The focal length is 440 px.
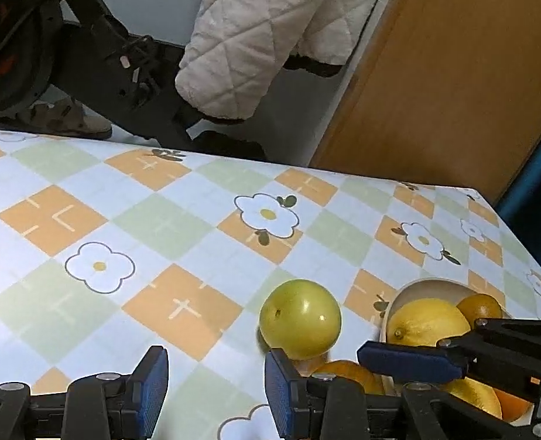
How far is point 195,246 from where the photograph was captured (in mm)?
297

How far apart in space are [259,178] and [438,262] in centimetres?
19.4

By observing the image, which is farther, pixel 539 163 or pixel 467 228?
pixel 539 163

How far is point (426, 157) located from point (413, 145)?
3.1 centimetres

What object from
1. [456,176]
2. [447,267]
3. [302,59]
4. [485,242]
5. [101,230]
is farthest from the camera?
[302,59]

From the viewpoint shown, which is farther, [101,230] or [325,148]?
[325,148]

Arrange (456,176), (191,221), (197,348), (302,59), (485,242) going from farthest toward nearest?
(302,59) → (456,176) → (485,242) → (191,221) → (197,348)

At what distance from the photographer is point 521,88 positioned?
1.851 feet

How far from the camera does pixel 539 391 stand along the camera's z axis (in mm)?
156

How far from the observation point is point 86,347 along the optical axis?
0.673 feet

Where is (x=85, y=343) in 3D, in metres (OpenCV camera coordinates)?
(-0.095, 0.063, 0.206)

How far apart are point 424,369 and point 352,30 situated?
26.28 inches

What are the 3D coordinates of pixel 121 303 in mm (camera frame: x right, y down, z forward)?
(-84, 47, 236)

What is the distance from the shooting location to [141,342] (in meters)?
0.221

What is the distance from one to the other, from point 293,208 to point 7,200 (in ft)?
0.767

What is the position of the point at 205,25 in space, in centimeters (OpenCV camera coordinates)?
(-10.2, -33.3, 69.1)

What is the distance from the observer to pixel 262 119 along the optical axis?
1267 mm

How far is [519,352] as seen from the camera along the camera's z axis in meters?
0.187

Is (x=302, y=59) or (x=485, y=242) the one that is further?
(x=302, y=59)

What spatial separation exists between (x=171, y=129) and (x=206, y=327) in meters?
0.837

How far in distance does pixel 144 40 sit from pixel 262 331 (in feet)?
2.134

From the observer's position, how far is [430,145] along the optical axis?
0.640 meters

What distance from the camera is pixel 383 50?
57.1cm
